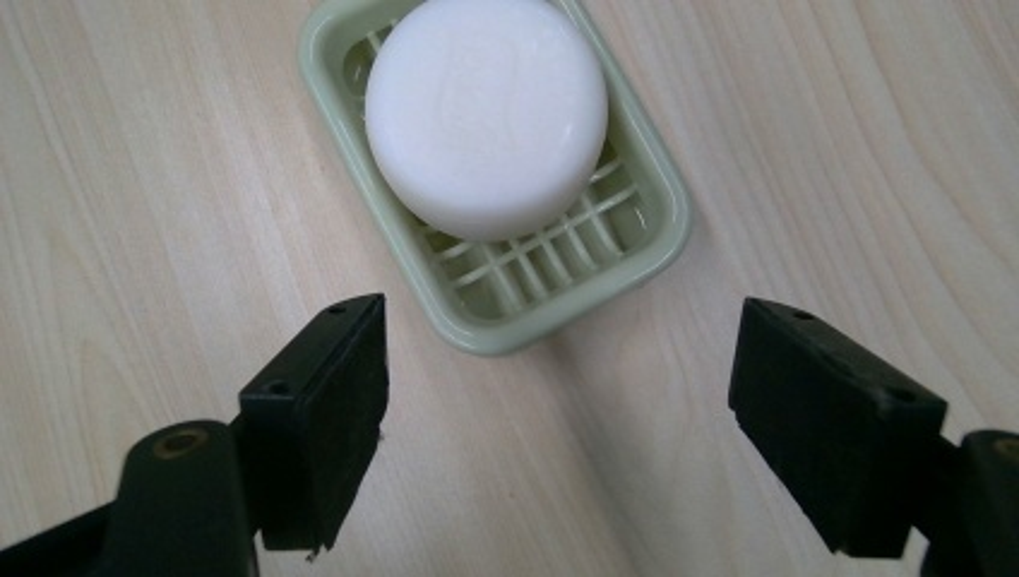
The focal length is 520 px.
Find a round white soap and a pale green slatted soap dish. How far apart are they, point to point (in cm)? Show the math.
Round white soap: pixel (484, 114), depth ≈ 13.0 cm
Pale green slatted soap dish: pixel (614, 275), depth ≈ 14.8 cm
Offset across the image ≈ 5.3 cm
Depth offset = 14.8 - 13.0 = 1.8 cm
Total distance = √(offset across the image² + depth offset²) = √(5.3² + 1.8²) = 5.6 cm
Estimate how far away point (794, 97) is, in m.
0.18
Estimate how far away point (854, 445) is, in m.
0.07
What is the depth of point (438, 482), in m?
0.18
